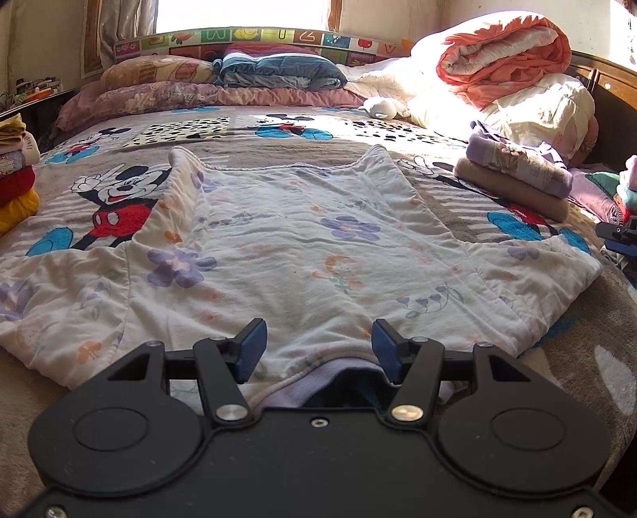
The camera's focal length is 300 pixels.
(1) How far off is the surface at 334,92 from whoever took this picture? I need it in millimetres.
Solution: 1161 mm
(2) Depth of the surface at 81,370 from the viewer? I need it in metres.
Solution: 0.121 m
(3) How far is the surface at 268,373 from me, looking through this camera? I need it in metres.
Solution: 0.143 m
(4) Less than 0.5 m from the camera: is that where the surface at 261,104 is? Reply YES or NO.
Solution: NO
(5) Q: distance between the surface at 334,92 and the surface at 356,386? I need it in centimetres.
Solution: 127.8 cm
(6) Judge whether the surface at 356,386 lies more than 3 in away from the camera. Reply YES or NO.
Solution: YES
